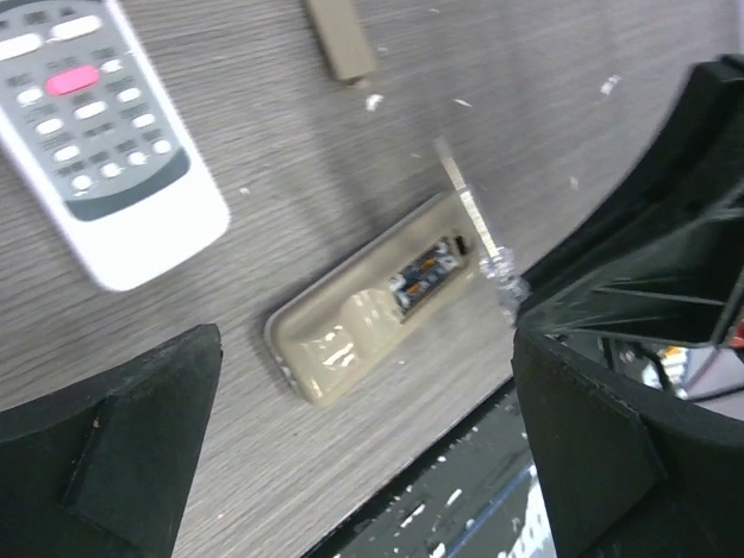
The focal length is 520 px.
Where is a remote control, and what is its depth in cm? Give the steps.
Location: (35, 45)
Opposite edges: (4, 148), (143, 50)
Size in the image = √((143 - 4)² + (148 - 50)²) = 170 px
Real size ≈ 5.5 cm
Distance = focal length × real size / size in the image = 520 × 5.5 / 170 = 16.8 cm
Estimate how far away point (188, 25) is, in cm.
19.9
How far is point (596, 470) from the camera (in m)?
0.09
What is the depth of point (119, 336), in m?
0.19
